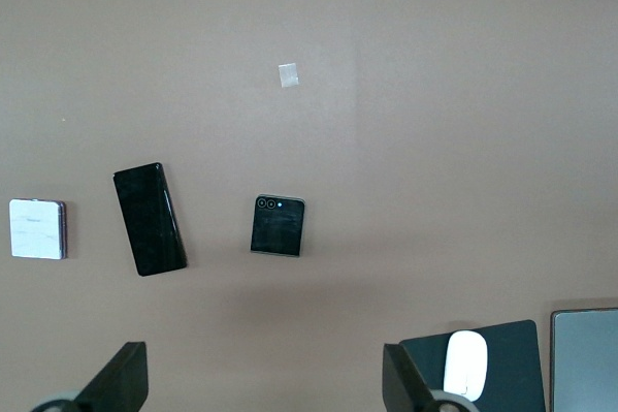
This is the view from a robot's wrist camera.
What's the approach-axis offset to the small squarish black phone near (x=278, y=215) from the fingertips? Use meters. Approx. 0.415 meters.
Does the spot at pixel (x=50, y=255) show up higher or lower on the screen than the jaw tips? Higher.
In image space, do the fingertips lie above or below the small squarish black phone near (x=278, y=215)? Below.
